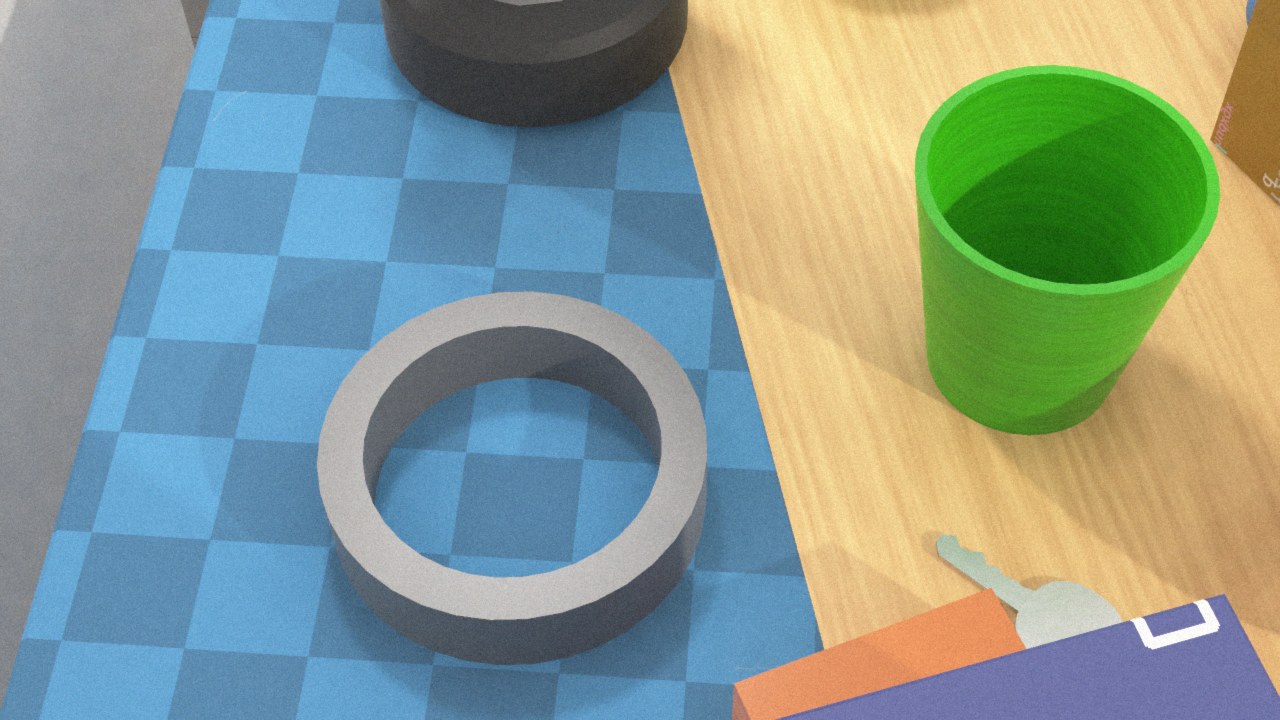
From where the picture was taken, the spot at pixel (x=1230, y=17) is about 61 cm away.
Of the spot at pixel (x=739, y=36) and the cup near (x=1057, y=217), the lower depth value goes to the cup near (x=1057, y=217).
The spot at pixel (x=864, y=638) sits 46 cm from the camera.
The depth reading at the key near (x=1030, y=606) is 49 cm.
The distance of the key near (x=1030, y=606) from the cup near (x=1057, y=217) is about 11 cm.
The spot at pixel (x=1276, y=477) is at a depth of 51 cm.
